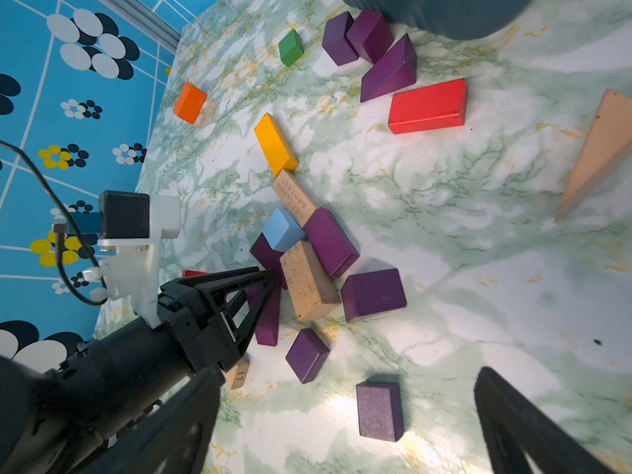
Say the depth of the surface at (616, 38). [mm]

It's roughly 147mm from the lens.

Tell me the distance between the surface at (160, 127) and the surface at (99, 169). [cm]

Estimated: 16.6cm.

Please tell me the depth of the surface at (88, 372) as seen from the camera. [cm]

18.5cm or so.

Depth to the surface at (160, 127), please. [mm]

The depth is 600mm.

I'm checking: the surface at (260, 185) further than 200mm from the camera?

Yes

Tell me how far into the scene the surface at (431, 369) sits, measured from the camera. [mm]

It's about 179mm away.

